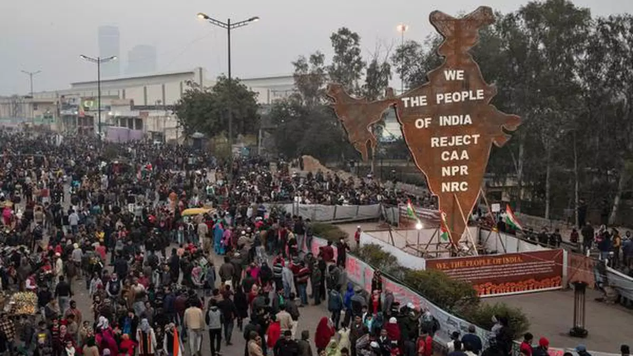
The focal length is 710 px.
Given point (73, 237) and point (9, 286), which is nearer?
point (9, 286)

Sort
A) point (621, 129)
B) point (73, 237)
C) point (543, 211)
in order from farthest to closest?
1. point (543, 211)
2. point (621, 129)
3. point (73, 237)

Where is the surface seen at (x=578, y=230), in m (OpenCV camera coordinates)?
(10.22, 2.06, 27.52)

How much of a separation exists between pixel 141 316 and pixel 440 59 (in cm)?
2541

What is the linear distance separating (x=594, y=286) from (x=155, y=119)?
66574 mm

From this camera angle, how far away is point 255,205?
26172mm

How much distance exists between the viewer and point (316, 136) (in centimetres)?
4778

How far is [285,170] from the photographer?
42219 mm

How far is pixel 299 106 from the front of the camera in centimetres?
5125

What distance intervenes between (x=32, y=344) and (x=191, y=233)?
1065 centimetres

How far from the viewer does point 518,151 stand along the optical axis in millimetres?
34812

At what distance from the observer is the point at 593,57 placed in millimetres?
30062

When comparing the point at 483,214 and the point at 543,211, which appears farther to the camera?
the point at 543,211

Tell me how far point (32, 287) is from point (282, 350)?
24.5ft

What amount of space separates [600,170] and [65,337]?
26.0 metres

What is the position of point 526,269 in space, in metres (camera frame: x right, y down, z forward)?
(5.49, 2.39, 18.44)

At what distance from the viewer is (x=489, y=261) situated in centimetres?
1789

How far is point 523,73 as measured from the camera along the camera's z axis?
31.6 m

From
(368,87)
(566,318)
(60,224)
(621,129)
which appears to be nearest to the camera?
(566,318)

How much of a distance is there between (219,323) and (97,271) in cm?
523

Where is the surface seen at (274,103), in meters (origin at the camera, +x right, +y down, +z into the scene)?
(-3.28, -5.82, 55.22)

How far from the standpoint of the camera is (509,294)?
18.2 m

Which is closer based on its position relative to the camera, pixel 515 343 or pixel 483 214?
pixel 515 343
